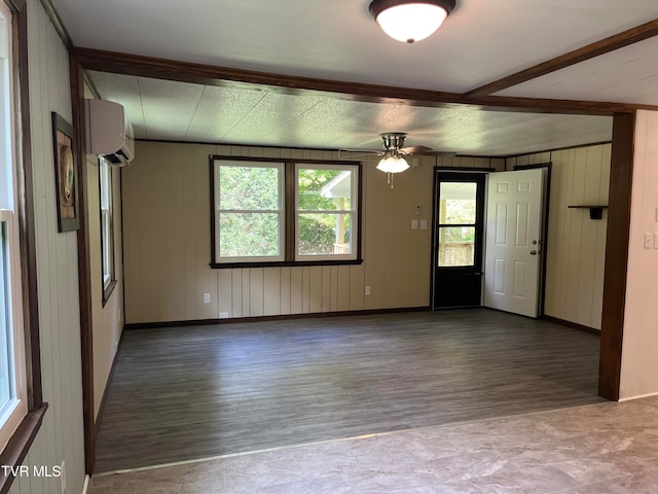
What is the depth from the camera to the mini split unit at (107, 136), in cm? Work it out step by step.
Opposite edges: (111, 100), (111, 164)
True size parallel to the image plane ≈ 32.9 cm
Apparent size = 164 - 100 = 64 px
Focal length ≈ 450 px
Depth = focal length * true size / apparent size = 450 * 32.9 / 64 = 231.3 cm
